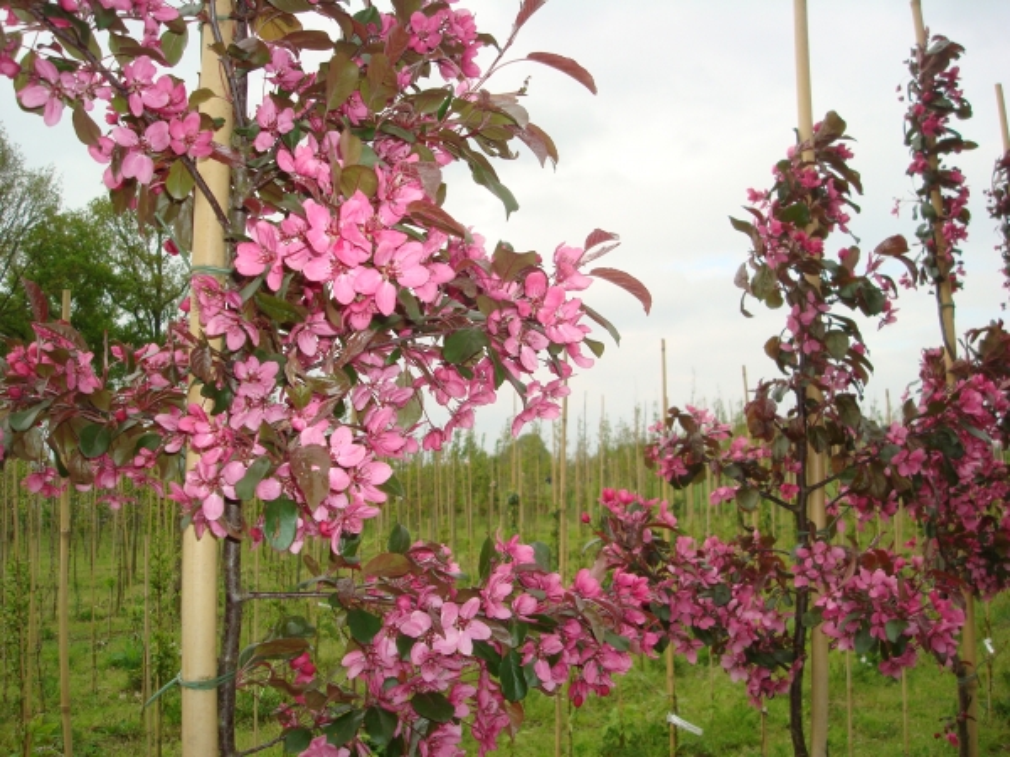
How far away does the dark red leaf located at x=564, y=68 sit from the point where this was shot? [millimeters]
approx. 966 millimeters
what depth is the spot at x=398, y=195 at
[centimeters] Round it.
approx. 83 centimeters
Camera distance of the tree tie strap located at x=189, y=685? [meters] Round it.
approx. 0.98 meters
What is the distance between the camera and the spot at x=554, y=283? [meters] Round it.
approx. 0.88 meters
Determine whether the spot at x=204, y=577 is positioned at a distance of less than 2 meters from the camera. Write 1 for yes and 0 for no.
1
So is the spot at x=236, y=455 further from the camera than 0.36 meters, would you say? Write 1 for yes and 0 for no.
1
